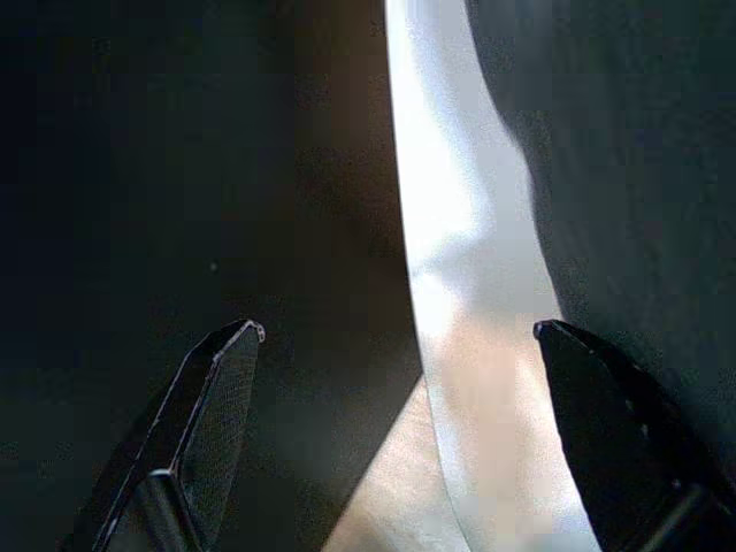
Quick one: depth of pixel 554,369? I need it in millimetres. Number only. 106
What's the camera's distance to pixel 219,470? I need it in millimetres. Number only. 81
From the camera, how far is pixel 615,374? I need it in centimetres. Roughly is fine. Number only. 8
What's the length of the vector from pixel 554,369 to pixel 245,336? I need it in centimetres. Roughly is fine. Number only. 7
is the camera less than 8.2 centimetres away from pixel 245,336 no
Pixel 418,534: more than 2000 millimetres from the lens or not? no
